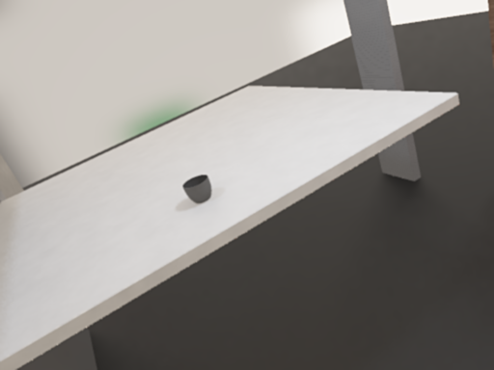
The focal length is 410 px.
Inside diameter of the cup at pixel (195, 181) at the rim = 0.058 metres
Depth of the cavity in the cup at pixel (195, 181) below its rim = 0.041 metres
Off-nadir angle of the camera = 67°
